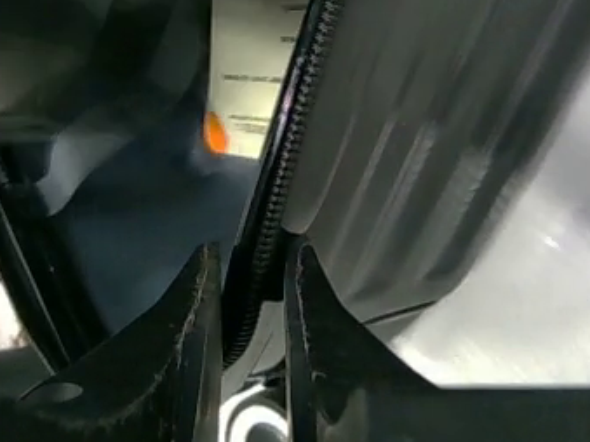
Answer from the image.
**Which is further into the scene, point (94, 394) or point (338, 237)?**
It would be point (338, 237).

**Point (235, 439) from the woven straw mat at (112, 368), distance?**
I can't answer that: there isn't a woven straw mat in the photo.

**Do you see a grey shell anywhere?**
Yes

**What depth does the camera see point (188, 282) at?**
Looks like 119 mm.

